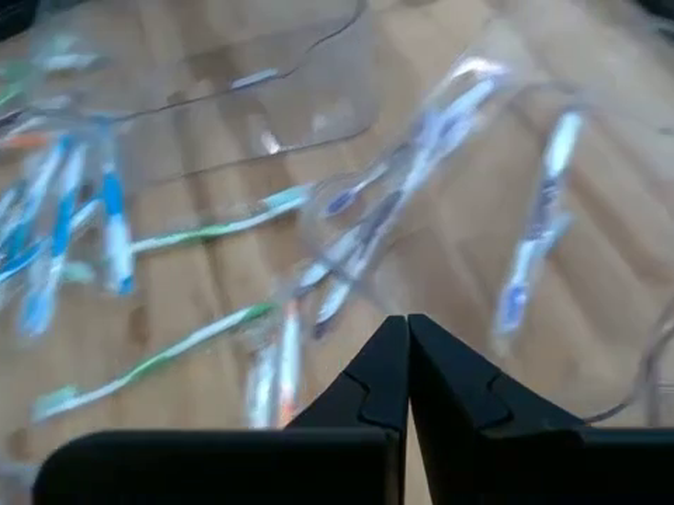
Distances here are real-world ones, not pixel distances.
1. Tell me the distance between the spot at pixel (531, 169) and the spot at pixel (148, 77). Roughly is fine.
About 0.38m
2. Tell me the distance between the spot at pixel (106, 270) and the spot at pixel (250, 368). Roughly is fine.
About 0.15m
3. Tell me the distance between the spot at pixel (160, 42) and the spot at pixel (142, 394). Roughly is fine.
About 0.36m
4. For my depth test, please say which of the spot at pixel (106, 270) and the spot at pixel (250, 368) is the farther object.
The spot at pixel (106, 270)
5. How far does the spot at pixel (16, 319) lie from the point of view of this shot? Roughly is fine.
About 0.38m
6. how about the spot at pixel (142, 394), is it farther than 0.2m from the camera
Yes
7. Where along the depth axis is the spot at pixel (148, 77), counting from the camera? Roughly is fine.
About 0.47m
